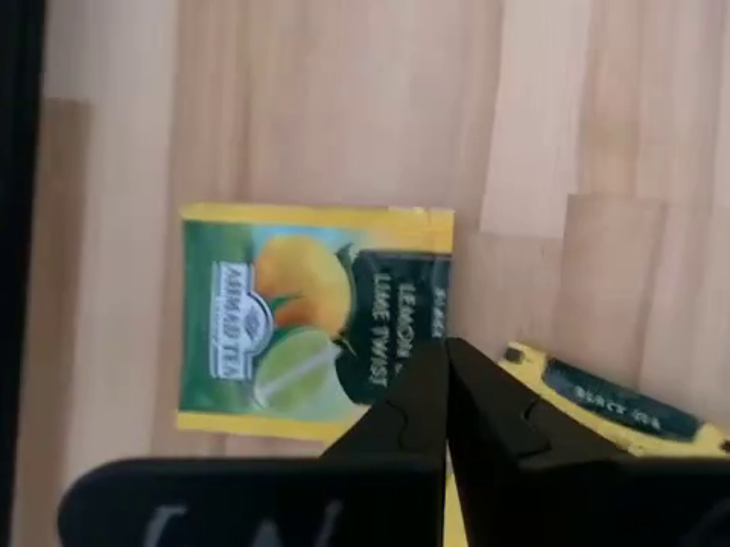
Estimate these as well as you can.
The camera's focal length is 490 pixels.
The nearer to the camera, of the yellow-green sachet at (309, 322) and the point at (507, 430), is the point at (507, 430).
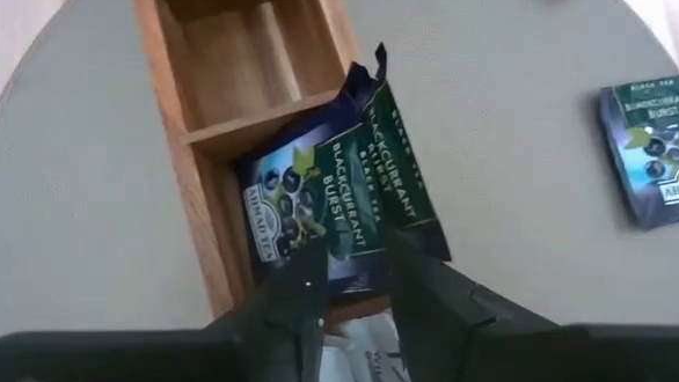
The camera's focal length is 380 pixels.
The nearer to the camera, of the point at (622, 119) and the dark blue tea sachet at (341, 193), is the dark blue tea sachet at (341, 193).
